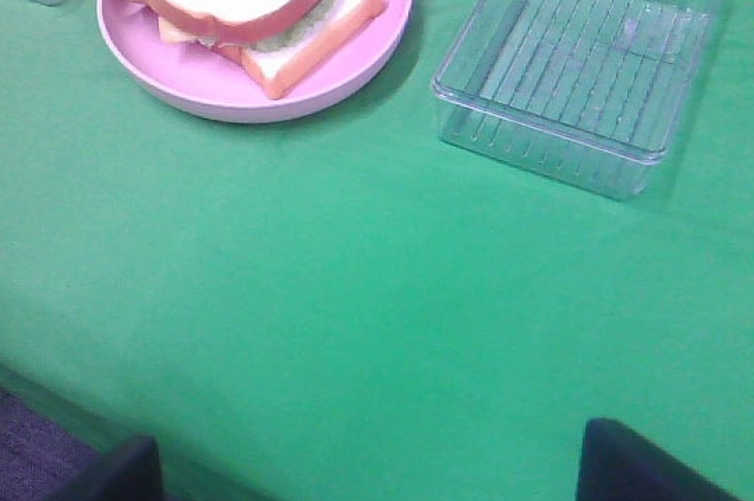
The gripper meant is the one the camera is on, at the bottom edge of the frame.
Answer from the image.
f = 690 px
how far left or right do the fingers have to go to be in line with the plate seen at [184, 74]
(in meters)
0.106 to the left
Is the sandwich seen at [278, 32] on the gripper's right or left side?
left
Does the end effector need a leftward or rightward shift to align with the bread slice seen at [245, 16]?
left
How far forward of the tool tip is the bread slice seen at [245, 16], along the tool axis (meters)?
0.349
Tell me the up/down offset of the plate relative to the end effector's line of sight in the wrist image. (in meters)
0.045 up
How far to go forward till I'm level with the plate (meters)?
0.379
